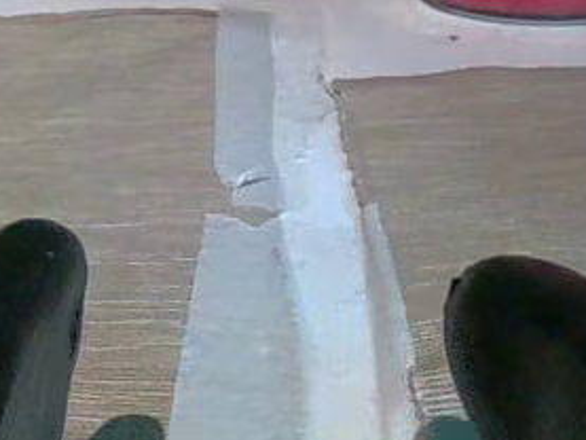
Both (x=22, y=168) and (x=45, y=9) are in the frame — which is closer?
(x=22, y=168)

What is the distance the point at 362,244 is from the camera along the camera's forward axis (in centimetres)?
20.1

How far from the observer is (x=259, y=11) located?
39.2cm

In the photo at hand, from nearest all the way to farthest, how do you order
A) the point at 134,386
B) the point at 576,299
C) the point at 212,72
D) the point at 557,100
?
the point at 576,299 → the point at 134,386 → the point at 557,100 → the point at 212,72

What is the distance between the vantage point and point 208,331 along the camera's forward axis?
17.0 centimetres

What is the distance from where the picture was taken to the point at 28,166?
0.241 m

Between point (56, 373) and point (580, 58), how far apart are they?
278 mm

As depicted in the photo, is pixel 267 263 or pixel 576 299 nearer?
pixel 576 299

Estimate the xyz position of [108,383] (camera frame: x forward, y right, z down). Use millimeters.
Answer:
(156, -34, 30)

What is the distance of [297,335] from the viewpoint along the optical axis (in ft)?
0.555

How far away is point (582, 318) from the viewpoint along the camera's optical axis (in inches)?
3.36

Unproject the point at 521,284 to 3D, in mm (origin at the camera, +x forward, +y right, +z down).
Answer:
(96, 25, 7)

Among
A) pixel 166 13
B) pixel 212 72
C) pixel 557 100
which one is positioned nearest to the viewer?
pixel 557 100

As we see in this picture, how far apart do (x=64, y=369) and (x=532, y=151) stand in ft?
0.580

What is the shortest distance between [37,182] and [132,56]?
113mm

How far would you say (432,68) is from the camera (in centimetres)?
31.6

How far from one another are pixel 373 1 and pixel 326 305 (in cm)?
25.4

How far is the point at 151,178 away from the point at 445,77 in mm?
120

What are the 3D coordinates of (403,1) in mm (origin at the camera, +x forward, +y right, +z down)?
(400, 50, -101)

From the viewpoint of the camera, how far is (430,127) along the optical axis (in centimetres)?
26.2

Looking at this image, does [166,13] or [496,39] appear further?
[166,13]

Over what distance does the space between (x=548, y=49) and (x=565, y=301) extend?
264mm

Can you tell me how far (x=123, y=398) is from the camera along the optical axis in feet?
0.499
